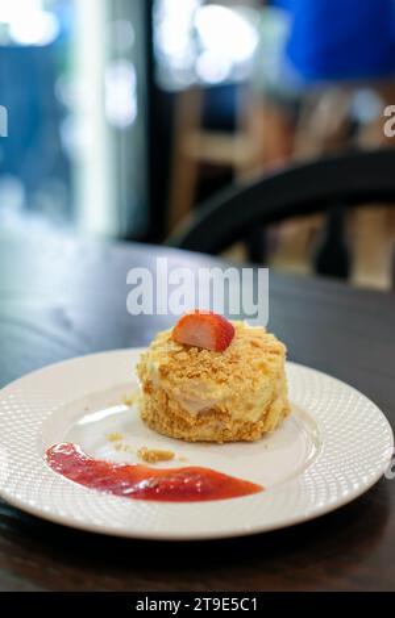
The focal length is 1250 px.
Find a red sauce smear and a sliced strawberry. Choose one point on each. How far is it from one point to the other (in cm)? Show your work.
Red sauce smear: at (146, 477), depth ≈ 61.5 cm
Sliced strawberry: at (204, 330), depth ≈ 67.4 cm
Offset in the image plane ≈ 7.7 cm
Depth offset = 67.4 - 61.5 = 5.9 cm
Distance = √(offset in the image plane² + depth offset²) = √(7.7² + 5.9²) = 9.7 cm
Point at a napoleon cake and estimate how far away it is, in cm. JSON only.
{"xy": [213, 380], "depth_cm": 65.7}
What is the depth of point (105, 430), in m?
0.678
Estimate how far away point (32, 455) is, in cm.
62.7
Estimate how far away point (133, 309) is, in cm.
90.9
